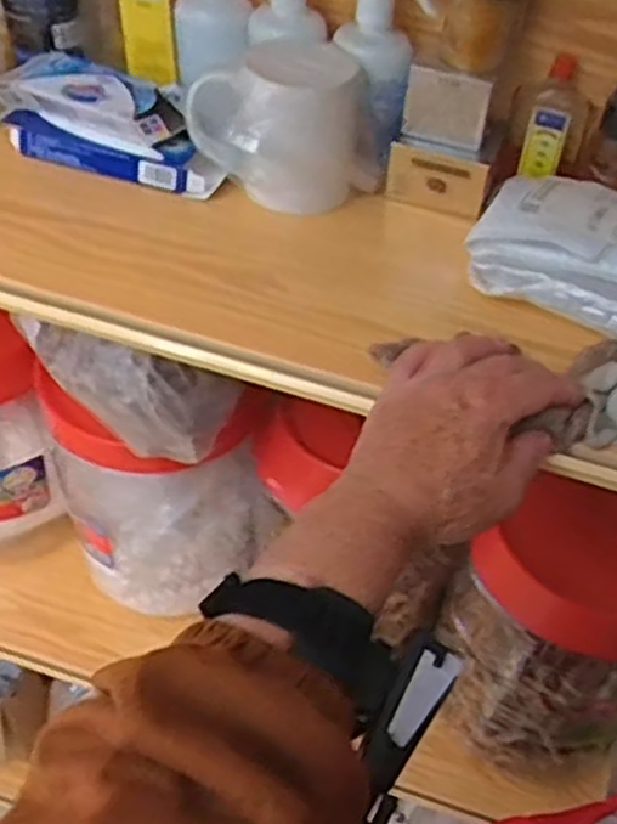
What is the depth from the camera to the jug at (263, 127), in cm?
62.0
